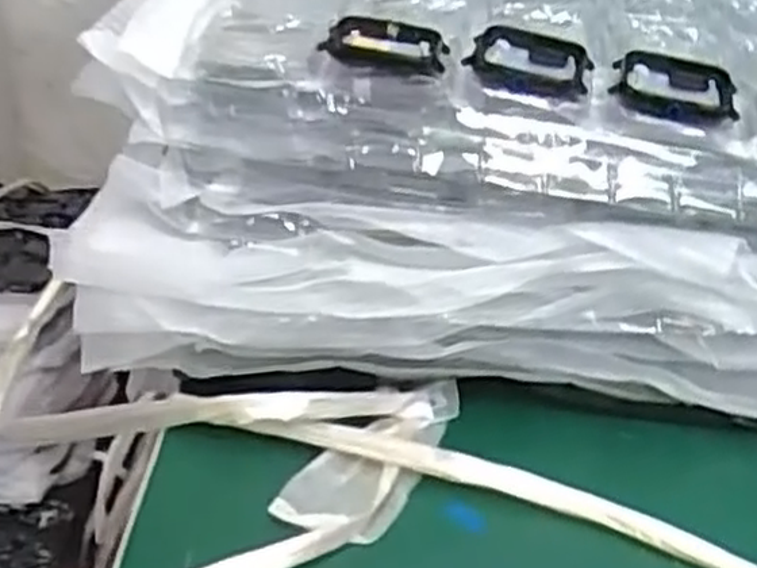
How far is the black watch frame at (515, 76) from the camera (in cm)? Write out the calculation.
Opposite edges: (462, 60), (586, 91)
Real size ≈ 5.1 cm
Size in pixels = √((586 − 462)² + (91 − 60)²) = 128 px
Focal length ≈ 940 px
Distance from the camera = focal length × real size ÷ size in pixels = 940 × 5.1 ÷ 128 = 37.5 cm
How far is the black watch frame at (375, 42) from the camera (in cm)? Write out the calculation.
Opposite edges: (317, 45), (444, 67)
Real size ≈ 5.2 cm
Size in pixels = √((444 − 317)² + (67 − 45)²) = 129 px
Distance from the camera = focal length × real size ÷ size in pixels = 940 × 5.2 ÷ 129 = 37.9 cm
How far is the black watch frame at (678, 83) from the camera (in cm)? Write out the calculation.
Opposite edges: (609, 88), (737, 114)
Real size ≈ 5.1 cm
Size in pixels = √((737 − 609)² + (114 − 88)²) = 131 px
Distance from the camera = focal length × real size ÷ size in pixels = 940 × 5.1 ÷ 131 = 36.6 cm
